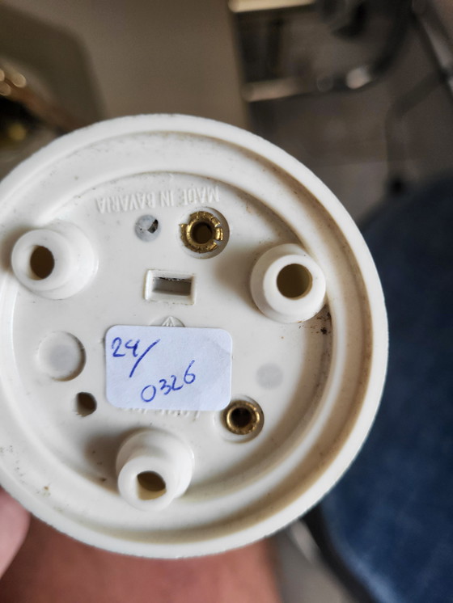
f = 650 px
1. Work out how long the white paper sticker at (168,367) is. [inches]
0.8 inches
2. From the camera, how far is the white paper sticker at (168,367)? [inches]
4.3 inches
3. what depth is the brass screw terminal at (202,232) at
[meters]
0.111 meters
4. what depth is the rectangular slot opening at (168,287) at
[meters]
0.112 meters
